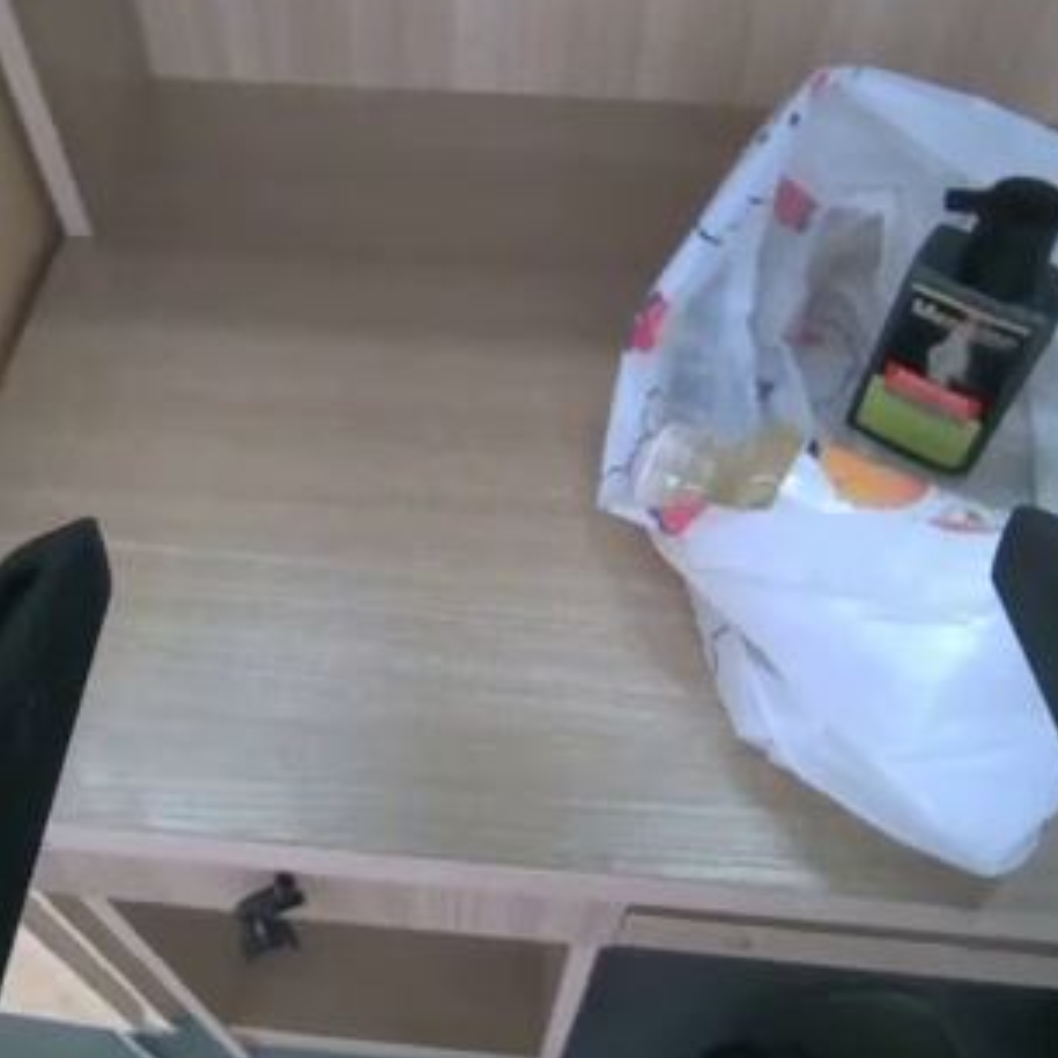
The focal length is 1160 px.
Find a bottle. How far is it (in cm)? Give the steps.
Location: (983, 300)
Edge pixels: (908, 285), (1041, 351)
Span in pixels = √((1041 − 908)² + (351 − 285)²) = 148 px
Real span ≈ 5.6 cm
Distance from the camera = focal length × real span / span in pixels = 1160 × 5.6 / 148 = 43.9 cm
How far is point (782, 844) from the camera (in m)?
0.419
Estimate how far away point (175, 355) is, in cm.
55.8
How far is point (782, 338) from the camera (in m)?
0.525
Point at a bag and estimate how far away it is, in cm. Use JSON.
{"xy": [868, 664], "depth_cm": 38.0}
